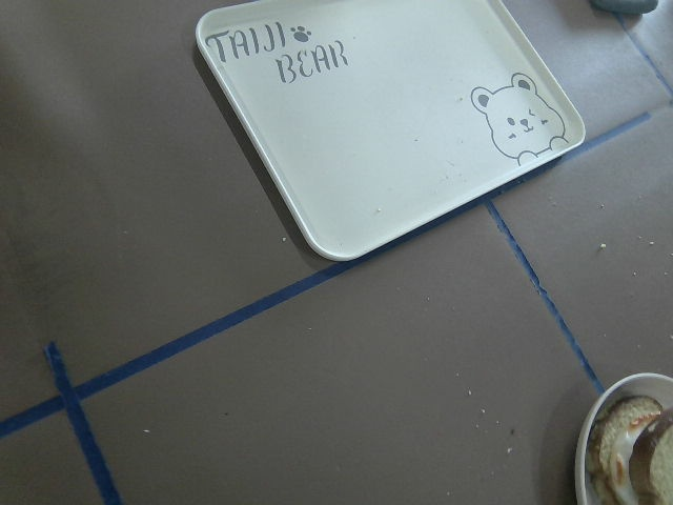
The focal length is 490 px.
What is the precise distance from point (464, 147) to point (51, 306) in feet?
1.31

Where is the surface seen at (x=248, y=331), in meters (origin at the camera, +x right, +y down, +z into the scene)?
(-0.068, 0.059, 0.377)

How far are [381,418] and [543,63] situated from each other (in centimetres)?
45.5

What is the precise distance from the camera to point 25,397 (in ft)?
1.04

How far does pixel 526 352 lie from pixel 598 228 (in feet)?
0.61

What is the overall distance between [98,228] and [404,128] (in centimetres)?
29.4

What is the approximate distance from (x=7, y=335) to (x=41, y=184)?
0.11 meters

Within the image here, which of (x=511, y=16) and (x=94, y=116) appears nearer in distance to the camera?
(x=94, y=116)

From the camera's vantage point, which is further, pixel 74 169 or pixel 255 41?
pixel 255 41

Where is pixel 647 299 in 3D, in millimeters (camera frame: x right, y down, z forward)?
(337, 48, 530)

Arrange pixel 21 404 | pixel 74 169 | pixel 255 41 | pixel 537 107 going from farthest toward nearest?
pixel 537 107 > pixel 255 41 > pixel 74 169 > pixel 21 404

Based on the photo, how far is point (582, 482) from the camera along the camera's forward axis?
396 mm

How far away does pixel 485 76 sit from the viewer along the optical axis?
549mm

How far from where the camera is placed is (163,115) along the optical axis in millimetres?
412

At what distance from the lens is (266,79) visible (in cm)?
45.1

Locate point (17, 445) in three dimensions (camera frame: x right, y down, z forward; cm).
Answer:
(-20.2, 12.0, 30.6)

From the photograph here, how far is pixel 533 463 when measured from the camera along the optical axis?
42.2 cm

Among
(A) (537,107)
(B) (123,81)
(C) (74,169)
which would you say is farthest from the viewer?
(A) (537,107)

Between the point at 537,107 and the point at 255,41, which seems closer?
the point at 255,41

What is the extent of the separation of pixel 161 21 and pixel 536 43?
43.8 cm

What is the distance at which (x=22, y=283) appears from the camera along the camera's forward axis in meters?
0.34

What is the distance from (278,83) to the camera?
454 millimetres

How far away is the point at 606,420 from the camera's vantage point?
428 millimetres
